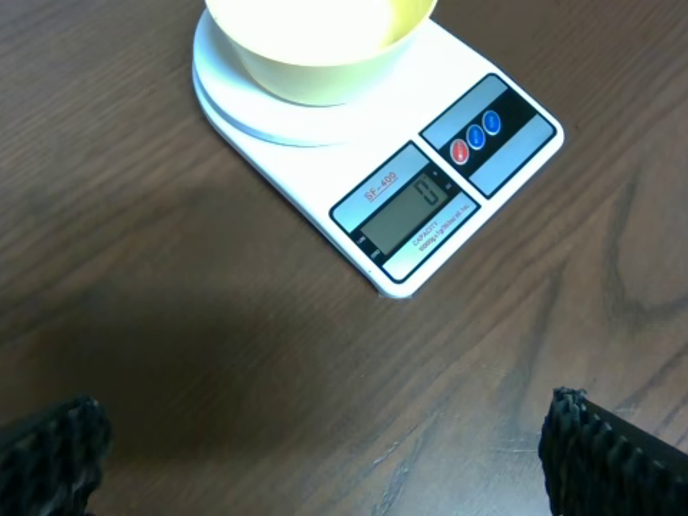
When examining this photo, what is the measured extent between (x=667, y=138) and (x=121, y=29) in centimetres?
37.6

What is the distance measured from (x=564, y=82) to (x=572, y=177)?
0.07 meters

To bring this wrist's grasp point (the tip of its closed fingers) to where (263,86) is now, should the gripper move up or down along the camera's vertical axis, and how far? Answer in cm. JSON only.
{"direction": "up", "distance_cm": 12.9}

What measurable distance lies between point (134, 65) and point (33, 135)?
8.1cm

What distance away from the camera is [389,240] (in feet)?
0.82

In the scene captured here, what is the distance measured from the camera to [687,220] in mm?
277

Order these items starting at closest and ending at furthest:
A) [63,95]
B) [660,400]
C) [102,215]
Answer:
[660,400] < [102,215] < [63,95]

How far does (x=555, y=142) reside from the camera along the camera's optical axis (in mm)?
279

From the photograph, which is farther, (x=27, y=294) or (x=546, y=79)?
(x=546, y=79)

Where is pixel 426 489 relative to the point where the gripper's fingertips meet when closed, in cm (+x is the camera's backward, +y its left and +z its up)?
(-12.6, -4.3, -7.6)

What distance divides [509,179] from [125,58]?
26.8 centimetres

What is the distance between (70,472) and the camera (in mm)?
81

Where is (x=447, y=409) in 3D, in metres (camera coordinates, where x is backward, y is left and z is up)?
(-0.235, -0.052, -0.076)

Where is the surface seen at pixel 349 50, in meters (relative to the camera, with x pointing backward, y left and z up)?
(-0.260, -0.003, 0.116)

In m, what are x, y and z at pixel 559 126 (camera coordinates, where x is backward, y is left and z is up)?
(-0.282, -0.129, 0.079)

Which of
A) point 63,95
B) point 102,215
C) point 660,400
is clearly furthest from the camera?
point 63,95

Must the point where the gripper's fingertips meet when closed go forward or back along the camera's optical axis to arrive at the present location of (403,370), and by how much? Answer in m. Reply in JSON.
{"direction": "forward", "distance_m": 0.146}

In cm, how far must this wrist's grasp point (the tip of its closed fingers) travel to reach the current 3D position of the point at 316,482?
14.6

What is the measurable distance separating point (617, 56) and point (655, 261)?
152mm

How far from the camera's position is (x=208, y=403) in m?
0.23

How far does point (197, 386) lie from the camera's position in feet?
0.77

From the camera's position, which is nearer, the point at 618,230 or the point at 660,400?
the point at 660,400

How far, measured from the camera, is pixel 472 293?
0.26 meters

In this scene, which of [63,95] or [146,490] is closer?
[146,490]

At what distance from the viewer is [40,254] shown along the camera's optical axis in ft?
0.86

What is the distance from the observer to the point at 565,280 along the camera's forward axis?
0.859 feet

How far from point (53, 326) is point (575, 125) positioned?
33.4 cm
